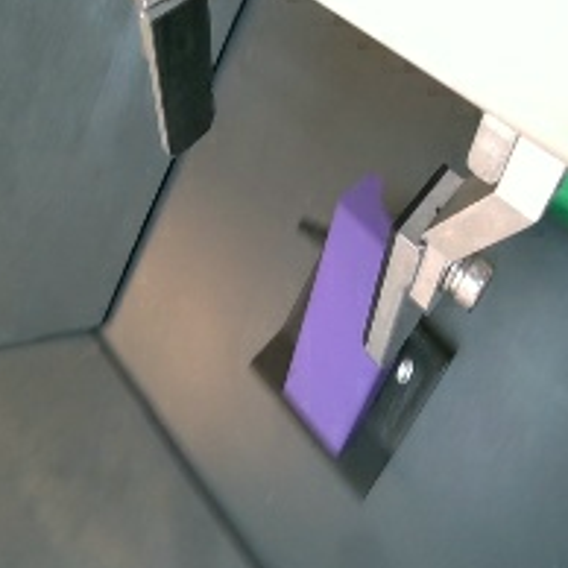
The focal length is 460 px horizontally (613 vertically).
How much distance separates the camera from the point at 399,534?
363 millimetres

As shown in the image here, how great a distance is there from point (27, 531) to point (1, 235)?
0.22 m

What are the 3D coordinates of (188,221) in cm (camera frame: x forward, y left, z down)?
(44.9, 9.4, -4.7)

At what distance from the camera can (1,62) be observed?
396 mm

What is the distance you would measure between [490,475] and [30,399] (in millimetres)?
429

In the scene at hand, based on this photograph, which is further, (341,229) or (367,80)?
(367,80)

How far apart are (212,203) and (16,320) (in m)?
0.23

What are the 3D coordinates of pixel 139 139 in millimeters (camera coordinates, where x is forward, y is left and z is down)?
(437, 140, -105)

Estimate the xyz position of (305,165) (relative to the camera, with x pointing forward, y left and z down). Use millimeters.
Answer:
(400, -19, -77)

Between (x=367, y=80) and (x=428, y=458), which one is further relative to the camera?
(x=367, y=80)

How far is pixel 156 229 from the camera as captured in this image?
1.529 ft

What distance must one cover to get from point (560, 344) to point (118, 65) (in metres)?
0.40

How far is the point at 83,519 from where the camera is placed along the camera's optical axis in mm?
406

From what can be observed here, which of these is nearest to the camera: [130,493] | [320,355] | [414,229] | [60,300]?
[414,229]

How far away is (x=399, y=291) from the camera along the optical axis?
0.12 metres

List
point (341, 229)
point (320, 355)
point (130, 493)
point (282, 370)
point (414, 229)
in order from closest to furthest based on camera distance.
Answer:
point (414, 229)
point (341, 229)
point (320, 355)
point (282, 370)
point (130, 493)

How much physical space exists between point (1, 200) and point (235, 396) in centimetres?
27.1

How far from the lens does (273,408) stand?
409mm

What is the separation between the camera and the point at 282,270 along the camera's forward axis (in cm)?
40.7

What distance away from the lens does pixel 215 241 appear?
437 millimetres

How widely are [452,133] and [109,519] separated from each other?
0.39 metres

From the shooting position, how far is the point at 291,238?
0.41m

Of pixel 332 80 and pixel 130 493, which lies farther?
pixel 130 493
